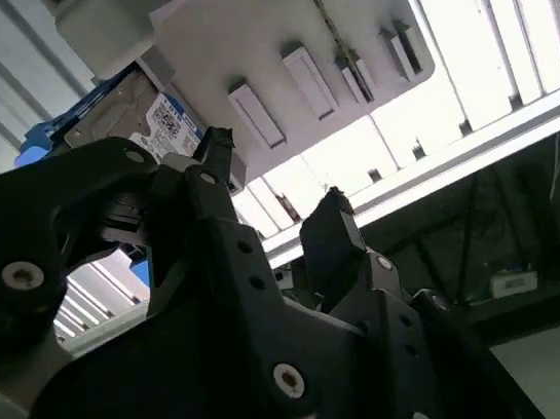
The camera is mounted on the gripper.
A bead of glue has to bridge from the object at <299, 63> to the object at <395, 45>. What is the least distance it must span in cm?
4.6 centimeters
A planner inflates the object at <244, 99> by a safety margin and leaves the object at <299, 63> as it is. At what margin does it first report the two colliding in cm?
2.9 centimeters
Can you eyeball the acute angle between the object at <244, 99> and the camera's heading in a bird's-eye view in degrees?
32°
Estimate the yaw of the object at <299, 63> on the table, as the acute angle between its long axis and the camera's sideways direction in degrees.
58°
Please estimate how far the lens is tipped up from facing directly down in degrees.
34°
